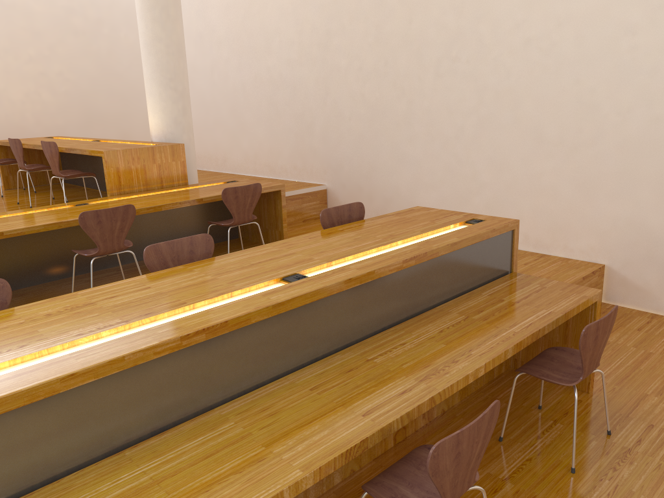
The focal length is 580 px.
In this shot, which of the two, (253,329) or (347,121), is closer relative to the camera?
(253,329)

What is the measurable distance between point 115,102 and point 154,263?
6.52 meters

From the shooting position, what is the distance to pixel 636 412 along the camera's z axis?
3.03 meters

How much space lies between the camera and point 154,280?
2.52 m

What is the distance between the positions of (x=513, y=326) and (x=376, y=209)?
11.8 ft

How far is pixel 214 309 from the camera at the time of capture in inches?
84.3

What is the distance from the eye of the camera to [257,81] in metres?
7.16

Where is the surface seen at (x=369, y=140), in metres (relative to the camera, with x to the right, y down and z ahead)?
(0.40, -1.14, 6.02)

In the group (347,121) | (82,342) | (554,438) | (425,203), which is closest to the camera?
(82,342)

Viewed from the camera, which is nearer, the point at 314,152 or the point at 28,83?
the point at 314,152

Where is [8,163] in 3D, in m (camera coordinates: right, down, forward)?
(-3.72, -0.99, 6.62)

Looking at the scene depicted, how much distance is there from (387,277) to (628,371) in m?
1.84

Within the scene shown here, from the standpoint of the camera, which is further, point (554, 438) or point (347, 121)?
point (347, 121)

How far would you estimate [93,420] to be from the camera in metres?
1.76

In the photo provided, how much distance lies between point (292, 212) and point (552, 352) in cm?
388

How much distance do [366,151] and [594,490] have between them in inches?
167

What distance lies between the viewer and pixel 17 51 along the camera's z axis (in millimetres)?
7457

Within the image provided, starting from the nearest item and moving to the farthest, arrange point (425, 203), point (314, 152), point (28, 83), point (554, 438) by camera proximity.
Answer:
point (554, 438)
point (425, 203)
point (314, 152)
point (28, 83)

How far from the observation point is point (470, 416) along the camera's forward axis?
10.0 ft

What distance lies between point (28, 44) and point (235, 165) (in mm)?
3085

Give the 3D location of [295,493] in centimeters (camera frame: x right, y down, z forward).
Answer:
(-11, 70, 166)

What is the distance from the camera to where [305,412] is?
2006mm

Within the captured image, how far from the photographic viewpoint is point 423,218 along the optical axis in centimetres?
357
